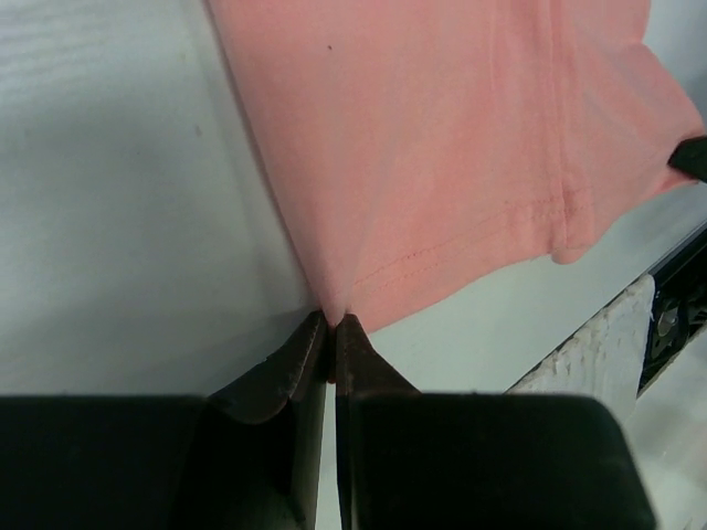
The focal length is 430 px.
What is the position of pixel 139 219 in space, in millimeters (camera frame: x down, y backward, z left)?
(-14, -111, 54)

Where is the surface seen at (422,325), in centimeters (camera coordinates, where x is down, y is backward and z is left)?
(2.3, -18.3, -3.1)

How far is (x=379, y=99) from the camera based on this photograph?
13.6cm

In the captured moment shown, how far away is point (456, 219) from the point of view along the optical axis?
0.556ft

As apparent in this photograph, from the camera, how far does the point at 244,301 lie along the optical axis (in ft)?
0.441

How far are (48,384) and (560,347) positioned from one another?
25.5 centimetres

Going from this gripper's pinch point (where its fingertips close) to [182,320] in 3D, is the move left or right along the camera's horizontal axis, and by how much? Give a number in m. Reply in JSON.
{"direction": "left", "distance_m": 0.042}

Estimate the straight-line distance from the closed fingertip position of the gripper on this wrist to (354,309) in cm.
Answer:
0.9

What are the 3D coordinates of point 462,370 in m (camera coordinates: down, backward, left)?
(0.047, -0.208, -0.055)

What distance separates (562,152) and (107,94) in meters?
0.179

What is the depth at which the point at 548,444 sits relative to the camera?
1.28 inches

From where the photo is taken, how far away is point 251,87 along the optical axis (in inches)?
4.50

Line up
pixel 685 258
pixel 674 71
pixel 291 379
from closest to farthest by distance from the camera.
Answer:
pixel 291 379 < pixel 674 71 < pixel 685 258

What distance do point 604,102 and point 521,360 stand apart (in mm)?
136

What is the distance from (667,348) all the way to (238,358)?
37.8cm

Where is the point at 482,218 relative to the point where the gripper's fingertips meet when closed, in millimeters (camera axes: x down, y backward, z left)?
(-39, -28, -60)

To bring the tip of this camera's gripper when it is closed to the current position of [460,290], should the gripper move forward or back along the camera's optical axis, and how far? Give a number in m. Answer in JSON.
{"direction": "forward", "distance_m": 0.042}

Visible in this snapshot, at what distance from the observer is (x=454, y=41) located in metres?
0.147

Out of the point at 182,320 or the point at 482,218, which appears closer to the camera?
the point at 182,320

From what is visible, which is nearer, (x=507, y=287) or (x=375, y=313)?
(x=375, y=313)

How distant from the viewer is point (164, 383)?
0.126 meters

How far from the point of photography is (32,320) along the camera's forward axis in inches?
4.06

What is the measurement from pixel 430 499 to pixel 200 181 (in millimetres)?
106

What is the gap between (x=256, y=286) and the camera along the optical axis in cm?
13.5

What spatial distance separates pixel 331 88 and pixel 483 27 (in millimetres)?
69

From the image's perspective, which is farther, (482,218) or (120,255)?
(482,218)

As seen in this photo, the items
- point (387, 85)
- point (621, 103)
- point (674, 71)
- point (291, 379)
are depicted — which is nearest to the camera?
point (291, 379)
